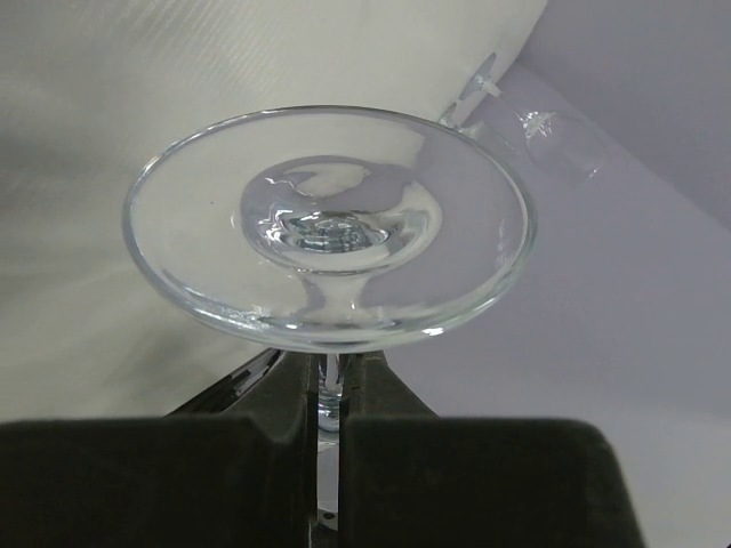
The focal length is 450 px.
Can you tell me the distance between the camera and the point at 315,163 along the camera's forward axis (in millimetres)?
154

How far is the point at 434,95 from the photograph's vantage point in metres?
0.438

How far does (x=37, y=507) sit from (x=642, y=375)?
103.0 cm

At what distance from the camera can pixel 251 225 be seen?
13.6 centimetres

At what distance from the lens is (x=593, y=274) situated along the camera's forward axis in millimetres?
885

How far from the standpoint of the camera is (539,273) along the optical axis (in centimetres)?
89.8

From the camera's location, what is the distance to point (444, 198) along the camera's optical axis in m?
0.150

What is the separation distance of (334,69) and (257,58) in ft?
0.209

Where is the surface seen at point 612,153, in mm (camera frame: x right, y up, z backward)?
(480, 248, -872)

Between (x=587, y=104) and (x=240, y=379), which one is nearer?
(x=240, y=379)

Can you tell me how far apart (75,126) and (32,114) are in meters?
0.012

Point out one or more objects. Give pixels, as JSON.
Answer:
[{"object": "stem", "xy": [329, 394]}]

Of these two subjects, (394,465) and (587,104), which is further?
(587,104)

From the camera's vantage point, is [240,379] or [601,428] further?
[601,428]

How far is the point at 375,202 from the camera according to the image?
0.491 feet

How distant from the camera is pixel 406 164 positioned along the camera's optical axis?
0.517ft

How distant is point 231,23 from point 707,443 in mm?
1087

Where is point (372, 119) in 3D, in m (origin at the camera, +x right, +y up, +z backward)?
(0.002, 0.060, -0.166)
